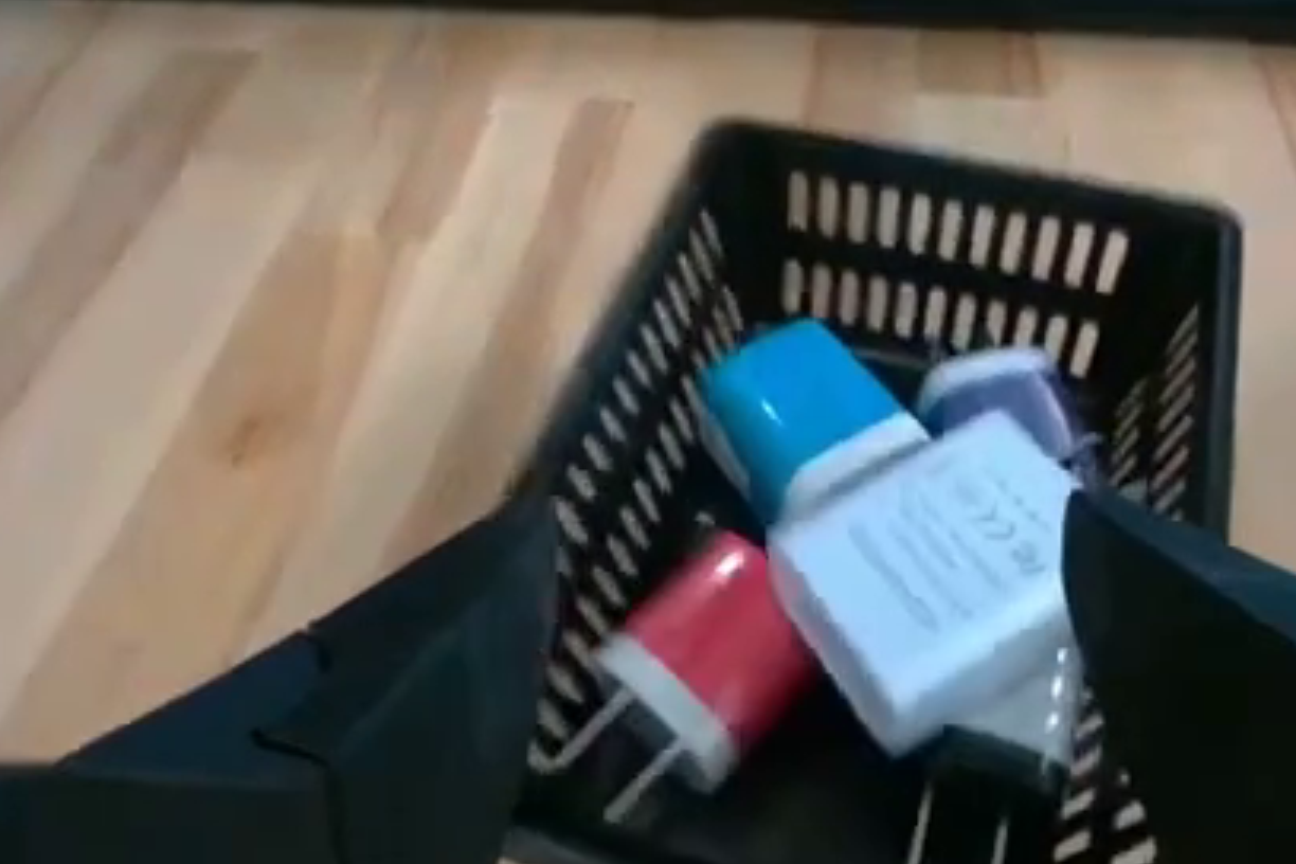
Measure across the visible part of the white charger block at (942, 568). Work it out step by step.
Real size ≈ 4.4 cm
Edges: (887, 461), (1010, 701)
Apparent size = √((1010 - 887)² + (701 - 461)²) = 270 px
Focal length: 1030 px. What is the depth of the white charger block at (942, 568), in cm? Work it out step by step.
Depth = focal length × real size / apparent size = 1030 × 4.4 / 270 = 16.8 cm
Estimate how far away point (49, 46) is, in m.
0.359
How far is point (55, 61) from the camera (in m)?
0.352
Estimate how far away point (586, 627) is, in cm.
18.2
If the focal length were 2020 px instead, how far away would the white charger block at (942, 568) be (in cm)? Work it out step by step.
Depth = focal length × real size / apparent size = 2020 × 4.4 / 270 = 32.9 cm
